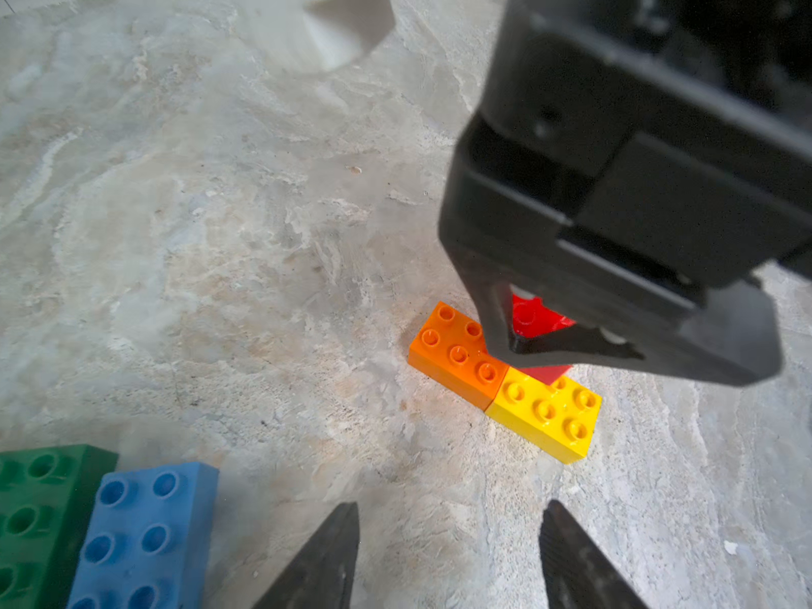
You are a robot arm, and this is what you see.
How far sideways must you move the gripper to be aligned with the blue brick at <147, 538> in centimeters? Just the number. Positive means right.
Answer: -10.8
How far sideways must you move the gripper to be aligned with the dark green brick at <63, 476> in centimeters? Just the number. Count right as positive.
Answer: -14.3
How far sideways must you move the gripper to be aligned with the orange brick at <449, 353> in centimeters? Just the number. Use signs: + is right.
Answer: -0.1
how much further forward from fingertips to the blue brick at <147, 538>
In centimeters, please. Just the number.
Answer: 1.2
